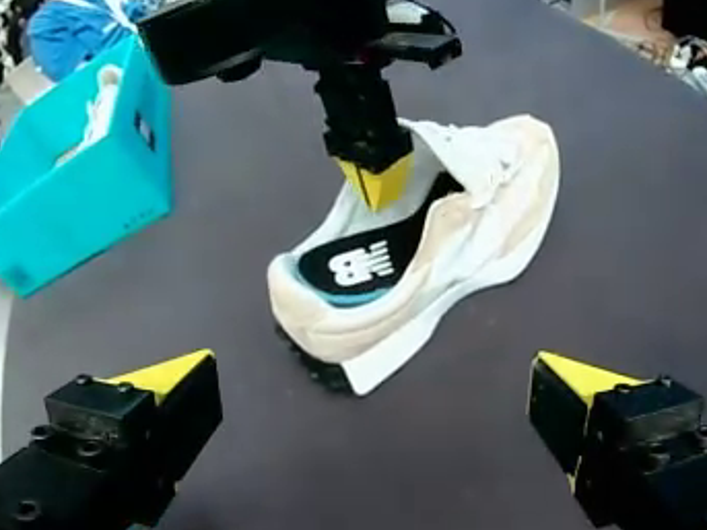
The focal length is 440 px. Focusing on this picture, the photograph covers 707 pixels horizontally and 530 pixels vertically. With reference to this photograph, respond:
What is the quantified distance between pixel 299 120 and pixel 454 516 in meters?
0.487

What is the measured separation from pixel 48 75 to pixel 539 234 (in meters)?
1.459

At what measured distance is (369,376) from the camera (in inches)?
12.50

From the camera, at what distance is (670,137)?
362 millimetres

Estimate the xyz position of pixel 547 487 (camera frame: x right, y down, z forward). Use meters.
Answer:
(0.128, 0.159, 0.252)

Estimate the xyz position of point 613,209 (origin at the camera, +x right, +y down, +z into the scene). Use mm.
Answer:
(236, -43, 346)

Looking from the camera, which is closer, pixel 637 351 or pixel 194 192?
pixel 637 351

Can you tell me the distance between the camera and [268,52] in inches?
5.75

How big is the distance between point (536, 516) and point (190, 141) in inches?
24.61

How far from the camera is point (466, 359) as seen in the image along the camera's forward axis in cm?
32.2

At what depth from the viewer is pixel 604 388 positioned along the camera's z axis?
0.262ft

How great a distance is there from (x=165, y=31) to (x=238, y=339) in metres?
0.308

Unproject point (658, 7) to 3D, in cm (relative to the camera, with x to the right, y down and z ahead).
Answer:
(165.0, -131.6, 160.7)

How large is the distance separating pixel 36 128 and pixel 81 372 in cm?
56.0

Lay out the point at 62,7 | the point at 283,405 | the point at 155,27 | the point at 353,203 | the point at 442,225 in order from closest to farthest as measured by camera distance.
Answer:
the point at 155,27
the point at 442,225
the point at 353,203
the point at 283,405
the point at 62,7

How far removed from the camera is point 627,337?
286 mm

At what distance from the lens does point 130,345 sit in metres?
0.421

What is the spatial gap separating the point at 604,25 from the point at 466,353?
2138mm

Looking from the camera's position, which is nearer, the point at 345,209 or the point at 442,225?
the point at 442,225

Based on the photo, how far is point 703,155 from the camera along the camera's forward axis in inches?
13.26

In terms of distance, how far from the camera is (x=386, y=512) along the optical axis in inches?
10.85

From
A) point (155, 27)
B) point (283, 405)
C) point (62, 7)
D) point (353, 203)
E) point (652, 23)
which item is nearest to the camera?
point (155, 27)
